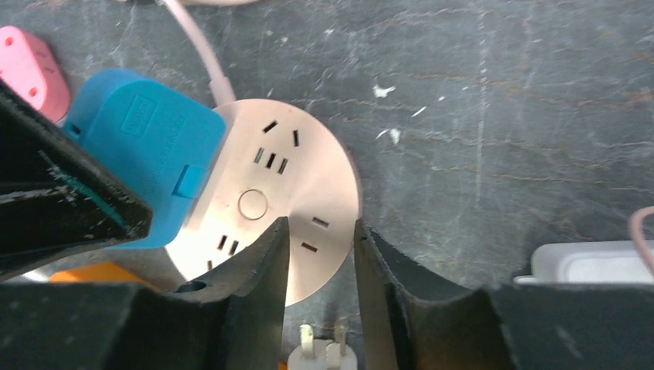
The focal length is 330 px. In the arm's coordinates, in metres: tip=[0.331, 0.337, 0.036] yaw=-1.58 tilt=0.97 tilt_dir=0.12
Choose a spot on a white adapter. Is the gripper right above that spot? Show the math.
White adapter: at (282, 175)
Going straight down, the gripper lands at: (322, 223)
Error right in the picture ~ -0.019 m
Error up in the picture ~ 0.022 m
Picture right, in the arm's axes = (cos(yaw), sin(yaw)) = (cos(-1.58), sin(-1.58)) = (-0.009, -1.000)
Picture up, in the arm's axes = (-sin(yaw), cos(yaw)) = (1.000, -0.009)
Move = error right * picture right + error up * picture up = -0.019 * (-0.009, -1.000) + 0.022 * (1.000, -0.009) = (0.022, 0.019) m
New position = tip + move = (0.331, 0.337) + (0.022, 0.019) = (0.353, 0.356) m
Distance to move = sqrt(0.022**2 + 0.019**2) = 0.029 m
Lined up (within 0.02 m)? 0.029 >= 0.02, so no
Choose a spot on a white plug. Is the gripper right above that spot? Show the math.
White plug: at (321, 354)
Going straight down, the gripper lands at: (322, 223)
Error right in the picture ~ -0.005 m
Error up in the picture ~ -0.069 m
Picture right, in the arm's axes = (cos(yaw), sin(yaw)) = (cos(-1.58), sin(-1.58)) = (-0.009, -1.000)
Picture up, in the arm's axes = (-sin(yaw), cos(yaw)) = (1.000, -0.009)
Move = error right * picture right + error up * picture up = -0.005 * (-0.009, -1.000) + (-0.069) * (1.000, -0.009) = (-0.069, 0.006) m
New position = tip + move = (0.331, 0.337) + (-0.069, 0.006) = (0.262, 0.343) m
Distance to move = sqrt((-0.069)**2 + 0.006**2) = 0.069 m
Lined up (within 0.02 m)? 0.069 >= 0.02, so no
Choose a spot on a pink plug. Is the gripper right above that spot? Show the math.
Pink plug: at (30, 73)
Going straight down, the gripper lands at: (322, 223)
Error right in the picture ~ -0.190 m
Error up in the picture ~ 0.090 m
Picture right, in the arm's axes = (cos(yaw), sin(yaw)) = (cos(-1.58), sin(-1.58)) = (-0.009, -1.000)
Picture up, in the arm's axes = (-sin(yaw), cos(yaw)) = (1.000, -0.009)
Move = error right * picture right + error up * picture up = -0.190 * (-0.009, -1.000) + 0.090 * (1.000, -0.009) = (0.092, 0.189) m
New position = tip + move = (0.331, 0.337) + (0.092, 0.189) = (0.423, 0.526) m
Distance to move = sqrt(0.092**2 + 0.189**2) = 0.210 m
Lined up (within 0.02 m)? 0.210 >= 0.02, so no
